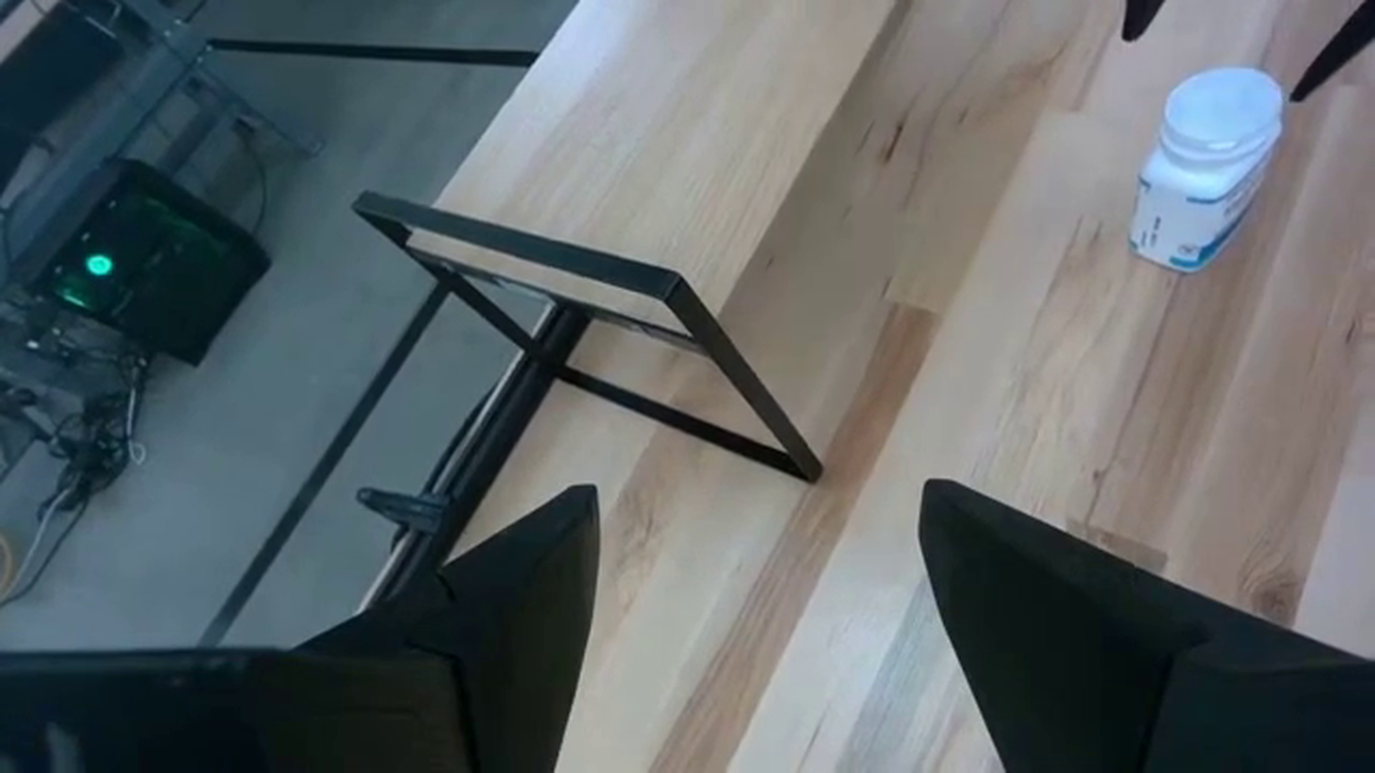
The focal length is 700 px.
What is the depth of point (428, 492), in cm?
45.6
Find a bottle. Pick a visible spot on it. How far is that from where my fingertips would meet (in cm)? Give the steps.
Where the fingertips would meet: at (758, 515), depth ≈ 11.0 cm
Bottle: at (1225, 108), depth ≈ 28.0 cm
Ahead = object depth - fingertip depth = 28.0 - 11.0 = 17.0 cm
Right of the fingertips ≈ 20.6 cm
Down from the fingertips ≈ -13.5 cm
Distance = √(ahead² + right² + down²) = √(17.0² + 20.6² + (-13.5)²) = 29.9 cm
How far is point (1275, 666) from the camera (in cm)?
4.9
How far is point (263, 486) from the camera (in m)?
2.010
